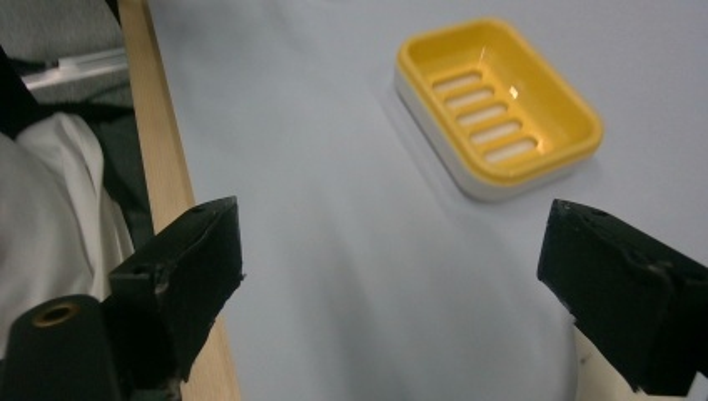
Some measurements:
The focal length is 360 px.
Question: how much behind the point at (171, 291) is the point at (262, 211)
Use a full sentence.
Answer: In this image, the point at (262, 211) is behind the point at (171, 291) by roughly 17.1 centimeters.

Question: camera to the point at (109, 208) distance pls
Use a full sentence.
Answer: Seen from the camera, the point at (109, 208) lies at a depth of 27.3 centimeters.

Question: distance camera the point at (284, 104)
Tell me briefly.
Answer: The point at (284, 104) is at a depth of 27.3 centimeters.

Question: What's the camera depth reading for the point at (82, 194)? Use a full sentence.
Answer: From the lens, the point at (82, 194) is about 27.1 centimeters away.

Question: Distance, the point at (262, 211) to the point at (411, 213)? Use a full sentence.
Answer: The actual distance between the point at (262, 211) and the point at (411, 213) is close to 9.5 centimeters.

